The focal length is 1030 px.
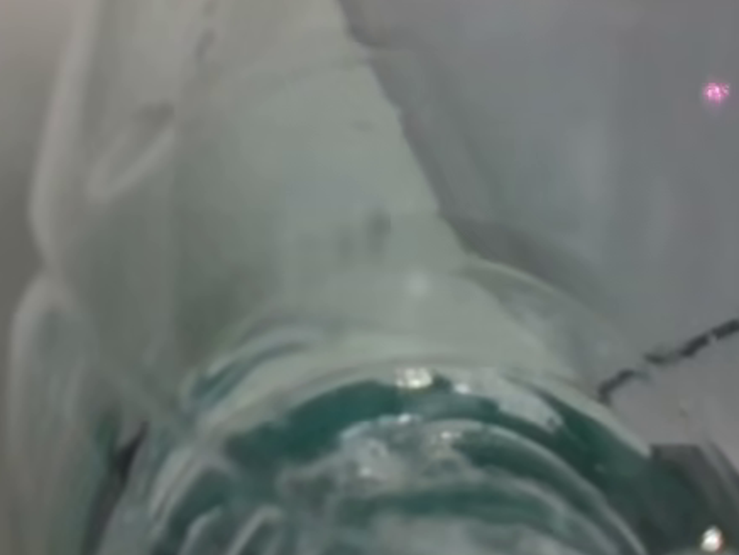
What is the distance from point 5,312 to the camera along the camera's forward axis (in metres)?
0.253

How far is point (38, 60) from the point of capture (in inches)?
11.67

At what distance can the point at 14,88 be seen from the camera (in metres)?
0.287

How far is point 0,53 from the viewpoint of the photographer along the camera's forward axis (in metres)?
0.290
